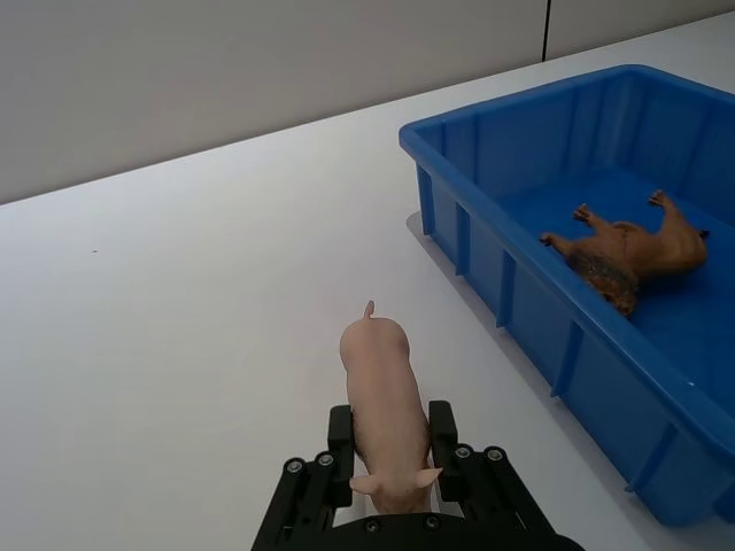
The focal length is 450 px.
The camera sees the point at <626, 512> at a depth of 166 mm.
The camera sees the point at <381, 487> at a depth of 147 mm.
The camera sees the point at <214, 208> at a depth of 354 mm.
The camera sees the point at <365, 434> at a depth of 155 mm.
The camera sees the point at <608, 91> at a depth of 293 mm.
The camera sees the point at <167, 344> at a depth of 253 mm.
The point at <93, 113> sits 411 mm from the camera.
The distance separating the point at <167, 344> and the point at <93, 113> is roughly 281 mm.
